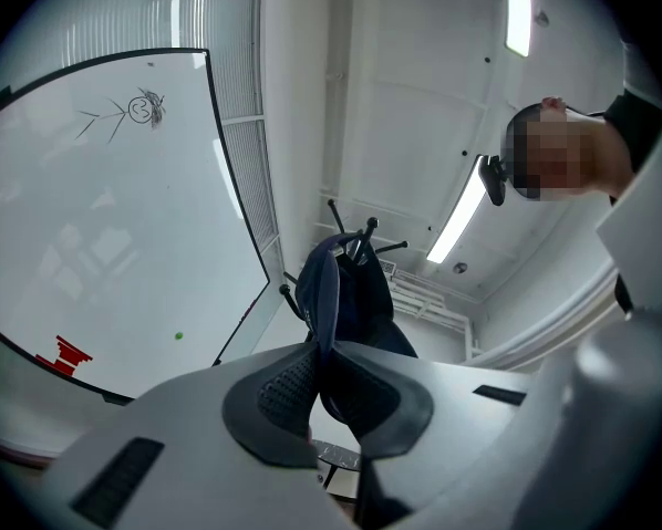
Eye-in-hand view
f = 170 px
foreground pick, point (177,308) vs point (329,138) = point (177,308)
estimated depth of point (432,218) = 212 cm
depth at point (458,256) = 219 cm
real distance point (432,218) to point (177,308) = 271 cm
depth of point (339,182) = 223 cm
